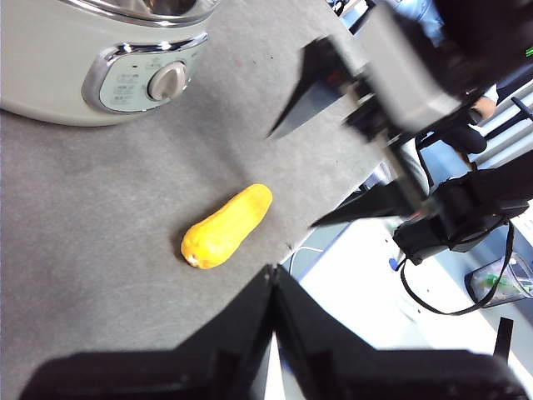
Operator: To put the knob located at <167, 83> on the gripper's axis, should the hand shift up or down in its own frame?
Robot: up
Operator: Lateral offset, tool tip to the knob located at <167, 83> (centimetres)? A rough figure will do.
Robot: 9 cm to the left
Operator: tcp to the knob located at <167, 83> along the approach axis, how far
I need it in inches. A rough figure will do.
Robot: 9 in
